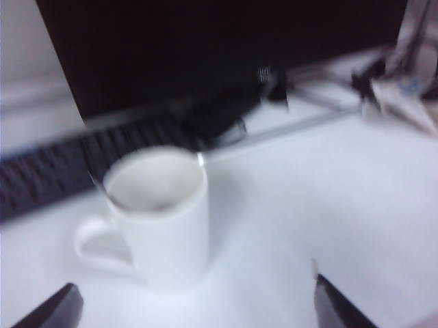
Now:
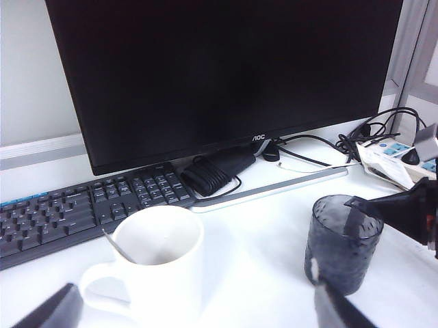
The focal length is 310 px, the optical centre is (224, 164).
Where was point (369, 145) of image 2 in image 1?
[384, 80]
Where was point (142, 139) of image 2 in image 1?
[133, 83]
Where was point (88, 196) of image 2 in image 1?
[82, 149]
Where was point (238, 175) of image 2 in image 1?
[243, 121]
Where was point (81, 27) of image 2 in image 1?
out of view
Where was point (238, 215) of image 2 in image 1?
[245, 163]
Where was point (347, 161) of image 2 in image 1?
[361, 100]
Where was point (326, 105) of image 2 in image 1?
[341, 35]
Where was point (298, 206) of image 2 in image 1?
[308, 150]
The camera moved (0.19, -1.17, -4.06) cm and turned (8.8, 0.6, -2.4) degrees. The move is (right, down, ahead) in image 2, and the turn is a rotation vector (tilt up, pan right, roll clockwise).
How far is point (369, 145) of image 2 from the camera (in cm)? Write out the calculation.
Same point in image 1: (384, 80)
Lens distortion: small
Without the rotation = (384, 80) rotated by (-8.8, -0.6, 2.4) degrees = (378, 136)
Parallax in x = 378 - 369 = 9 px, too small to triangulate
Depth by eye ≈ 73.5 cm
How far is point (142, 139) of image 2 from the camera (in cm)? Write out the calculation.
Same point in image 1: (133, 83)
Lens distortion: small
Without the rotation = (133, 83) rotated by (-8.8, -0.6, 2.4) degrees = (135, 128)
Parallax in y = 128 - 139 = -11 px
Pixels from centre = 128 - 164 = -36 px
Depth = (focal length × move down - pixels from centre × move ahead) / parallax = (310 × (-1.17) - (-36) × (-4.06)) / (-11) = (-362.7 - 146.16) / (-11) = -508.86 / (-11) = 46.3 cm
